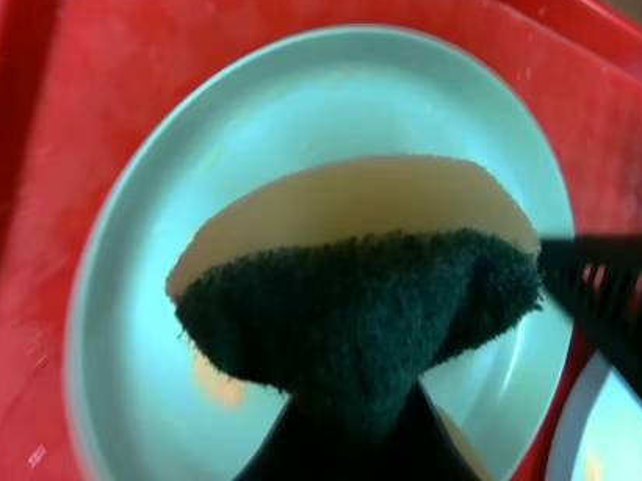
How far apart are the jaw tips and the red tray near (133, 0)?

Around 12.1 centimeters to the red tray near (133, 0).

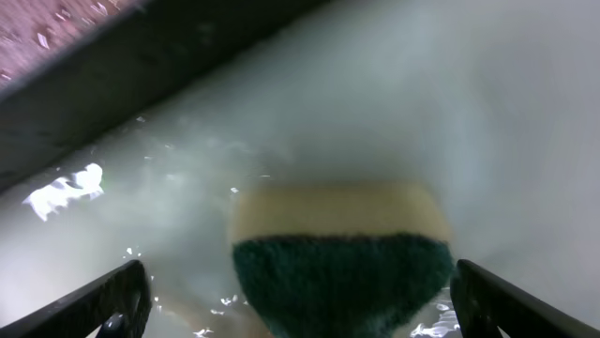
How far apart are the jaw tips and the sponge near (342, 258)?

Around 3.1 centimeters to the sponge near (342, 258).

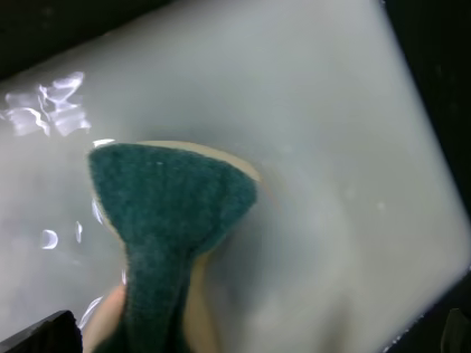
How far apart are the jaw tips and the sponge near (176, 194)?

Around 4.2 centimeters to the sponge near (176, 194).

